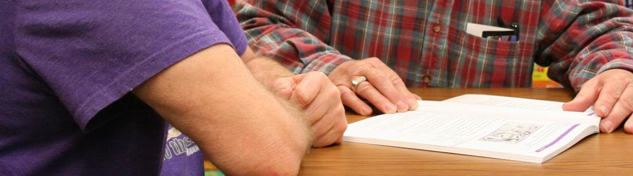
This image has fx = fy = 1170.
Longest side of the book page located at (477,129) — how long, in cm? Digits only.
30
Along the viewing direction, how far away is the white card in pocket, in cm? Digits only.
202
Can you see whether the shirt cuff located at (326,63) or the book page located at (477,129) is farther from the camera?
shirt cuff
